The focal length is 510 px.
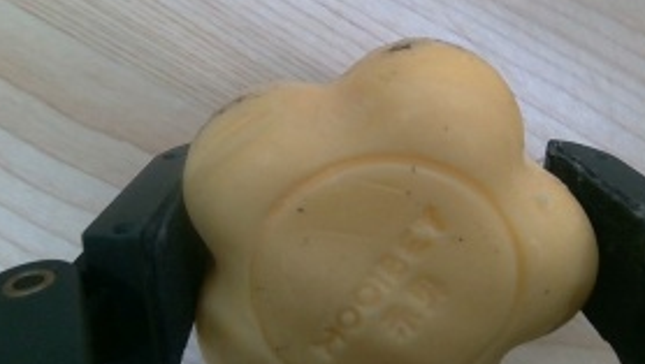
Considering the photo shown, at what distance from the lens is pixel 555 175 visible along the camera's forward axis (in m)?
0.09

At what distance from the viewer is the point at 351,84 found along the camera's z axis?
0.07 meters

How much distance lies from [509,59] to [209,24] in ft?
0.25

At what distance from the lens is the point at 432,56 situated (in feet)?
0.21

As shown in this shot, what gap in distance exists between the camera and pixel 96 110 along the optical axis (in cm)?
13.2

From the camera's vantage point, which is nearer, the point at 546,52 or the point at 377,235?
the point at 377,235

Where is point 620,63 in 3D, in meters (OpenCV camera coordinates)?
(0.075, -0.030, 0.122)

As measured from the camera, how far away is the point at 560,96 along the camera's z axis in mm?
124

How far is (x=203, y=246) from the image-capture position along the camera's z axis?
82mm

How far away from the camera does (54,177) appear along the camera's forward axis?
5.34 inches

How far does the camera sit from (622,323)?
75 millimetres

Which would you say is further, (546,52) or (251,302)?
(546,52)

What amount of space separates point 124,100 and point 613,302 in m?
0.12

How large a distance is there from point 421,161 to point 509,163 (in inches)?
0.49

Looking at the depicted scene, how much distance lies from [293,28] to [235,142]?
68 millimetres

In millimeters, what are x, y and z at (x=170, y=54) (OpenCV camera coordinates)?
(-39, -33, 129)

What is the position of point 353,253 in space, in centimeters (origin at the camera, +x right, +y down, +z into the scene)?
(0.4, 0.9, 6.5)

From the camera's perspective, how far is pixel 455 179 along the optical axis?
6.1 centimetres

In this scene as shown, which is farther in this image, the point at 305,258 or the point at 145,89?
the point at 145,89

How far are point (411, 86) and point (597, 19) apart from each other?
88 mm
